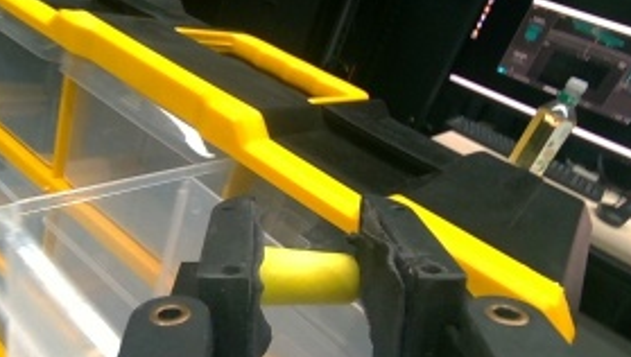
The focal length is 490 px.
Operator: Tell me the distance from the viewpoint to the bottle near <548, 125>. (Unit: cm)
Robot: 120.3 cm.
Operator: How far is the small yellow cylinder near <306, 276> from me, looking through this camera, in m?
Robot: 0.091 m.
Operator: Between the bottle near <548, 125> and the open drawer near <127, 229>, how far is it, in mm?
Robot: 1197 mm.
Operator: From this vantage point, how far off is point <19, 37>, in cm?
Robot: 25.7 cm.
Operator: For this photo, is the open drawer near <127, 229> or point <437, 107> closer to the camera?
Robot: The open drawer near <127, 229>.
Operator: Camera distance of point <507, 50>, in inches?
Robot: 58.6 in.
